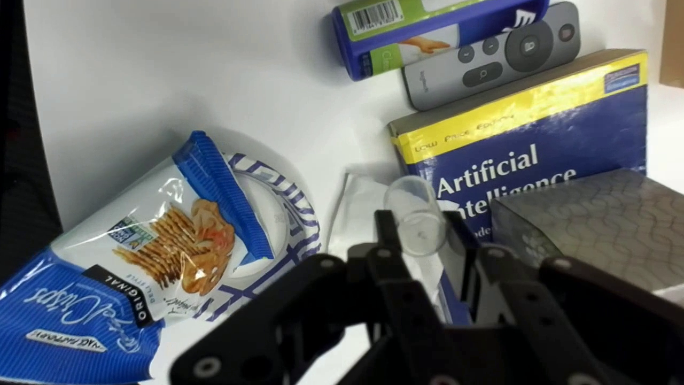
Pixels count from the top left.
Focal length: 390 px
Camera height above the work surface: 0.309 m.
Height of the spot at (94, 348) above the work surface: 0.071 m.
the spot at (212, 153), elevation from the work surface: 0.037 m.
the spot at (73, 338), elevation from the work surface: 0.084 m.
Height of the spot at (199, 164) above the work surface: 0.049 m.
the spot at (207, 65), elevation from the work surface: 0.000 m.
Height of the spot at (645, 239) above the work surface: 0.131 m.
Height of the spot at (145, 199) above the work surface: 0.070 m.
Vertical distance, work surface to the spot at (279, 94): 0.000 m.
